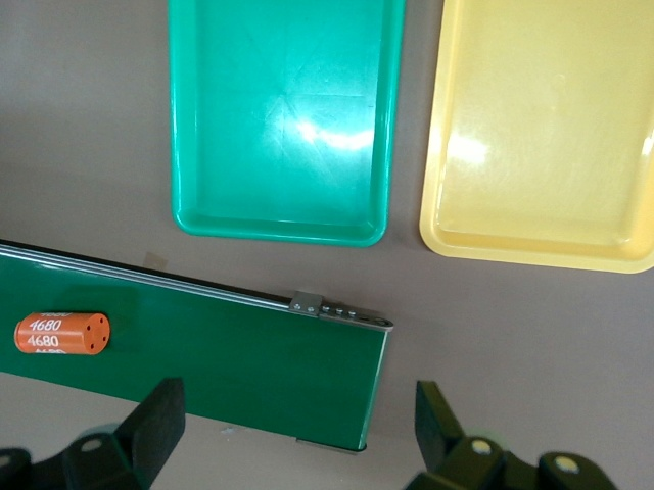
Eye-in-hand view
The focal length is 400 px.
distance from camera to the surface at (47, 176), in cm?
The depth is 49.9 centimeters.
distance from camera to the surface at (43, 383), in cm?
The depth is 55.8 centimeters.
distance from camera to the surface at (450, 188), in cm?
The depth is 45.1 centimeters.
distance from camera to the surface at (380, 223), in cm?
The depth is 44.7 centimeters.
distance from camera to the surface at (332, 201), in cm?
The depth is 46.8 centimeters.
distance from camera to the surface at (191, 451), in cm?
The depth is 55.5 centimeters.
